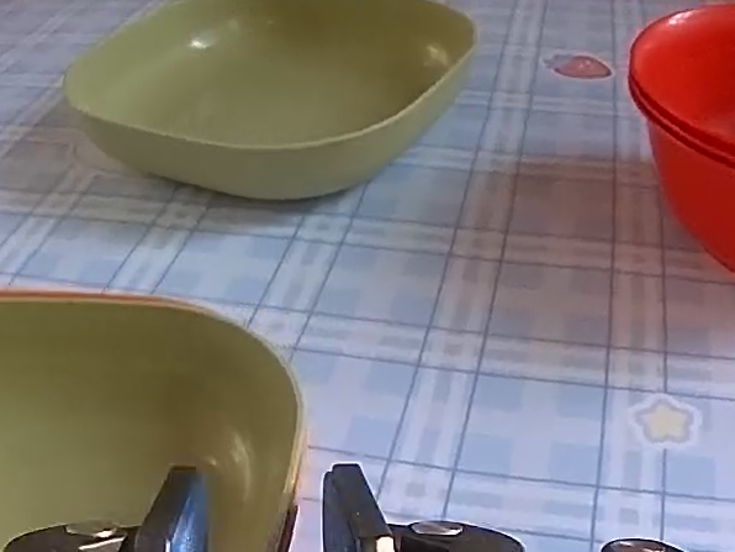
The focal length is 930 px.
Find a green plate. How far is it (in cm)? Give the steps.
Location: (266, 88)
Edges: (64, 90), (458, 90)
Size in pixels = 458 − 64 = 394 px
True size ≈ 15.0 cm
Distance from the camera = focal length × true size / size in pixels = 930 × 15.0 / 394 = 35.4 cm
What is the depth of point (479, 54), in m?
0.405
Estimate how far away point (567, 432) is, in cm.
22.2
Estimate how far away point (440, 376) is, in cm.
24.5
